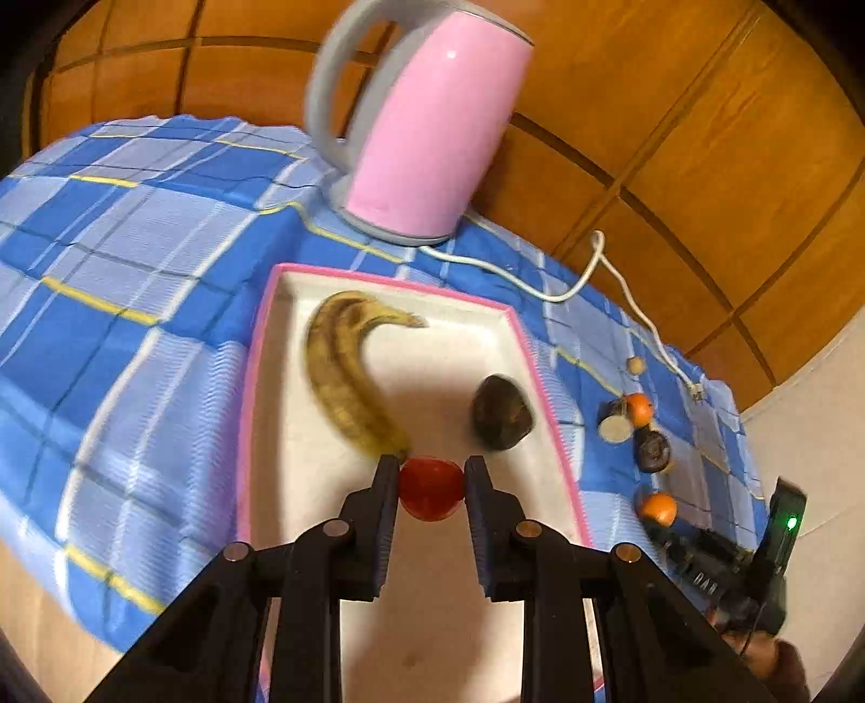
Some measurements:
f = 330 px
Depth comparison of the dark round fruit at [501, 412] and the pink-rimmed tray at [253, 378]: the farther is the dark round fruit.
